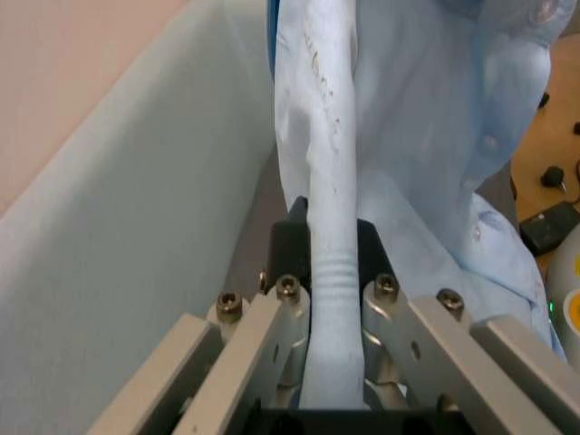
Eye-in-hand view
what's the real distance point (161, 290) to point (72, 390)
Somewhere around 19.0 centimetres.
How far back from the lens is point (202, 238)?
Depth: 71.4 centimetres.
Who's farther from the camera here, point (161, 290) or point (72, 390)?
Point (161, 290) is farther.
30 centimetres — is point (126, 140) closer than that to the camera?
No
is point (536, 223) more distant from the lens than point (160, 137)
Yes
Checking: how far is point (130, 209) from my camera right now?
Maybe 55.5 centimetres.
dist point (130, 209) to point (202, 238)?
Best guess: 19.0 centimetres.
